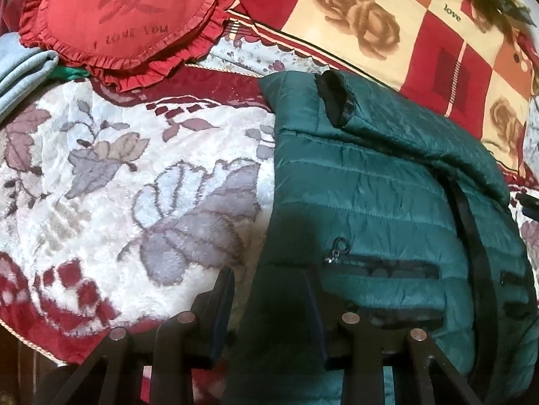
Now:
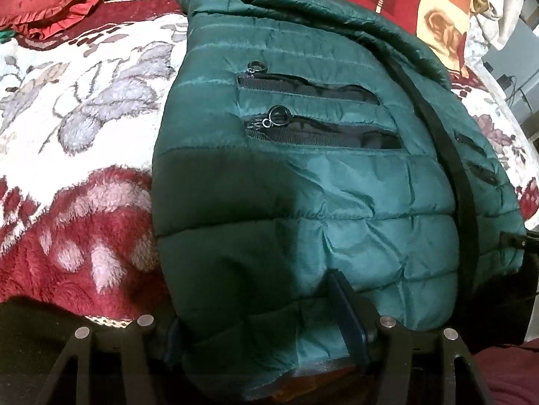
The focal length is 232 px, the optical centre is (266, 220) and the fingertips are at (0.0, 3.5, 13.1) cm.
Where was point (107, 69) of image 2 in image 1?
[190, 181]
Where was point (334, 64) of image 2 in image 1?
[409, 229]
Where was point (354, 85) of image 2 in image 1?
[421, 261]
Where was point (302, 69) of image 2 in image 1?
[381, 240]
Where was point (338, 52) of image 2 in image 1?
[415, 208]
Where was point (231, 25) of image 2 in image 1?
[320, 164]
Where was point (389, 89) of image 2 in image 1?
[451, 254]
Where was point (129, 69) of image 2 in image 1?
[214, 196]
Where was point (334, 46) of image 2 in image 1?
[413, 199]
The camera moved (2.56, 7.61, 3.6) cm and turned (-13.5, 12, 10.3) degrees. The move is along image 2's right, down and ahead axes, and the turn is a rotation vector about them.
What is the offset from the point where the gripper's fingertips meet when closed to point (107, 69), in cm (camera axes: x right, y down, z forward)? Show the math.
Same point in image 1: (190, 181)
Lens distortion: too large to triangulate
Estimated depth ≈ 14.6 cm
Right of the camera ≈ -15.1 cm
Down from the camera ≈ -14.4 cm
From the fingertips = (right, down, depth) - fingertips = (-15.1, -14.4, 14.6) - (0.0, 3.5, 13.1) = (-15.1, -17.9, 1.5) cm
If I closed now, would that point be between the fingertips? no
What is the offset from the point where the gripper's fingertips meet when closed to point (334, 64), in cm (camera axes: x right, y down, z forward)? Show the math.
Same point in image 1: (409, 229)
Lens distortion: too large to triangulate
Estimated depth ≈ 15.9 cm
Right of the camera ≈ 5.8 cm
Down from the camera ≈ -13.2 cm
From the fingertips = (right, down, depth) - fingertips = (5.8, -13.2, 15.9) - (0.0, 3.5, 13.1) = (5.8, -16.7, 2.8) cm
If I closed now, would that point be between the fingertips? no
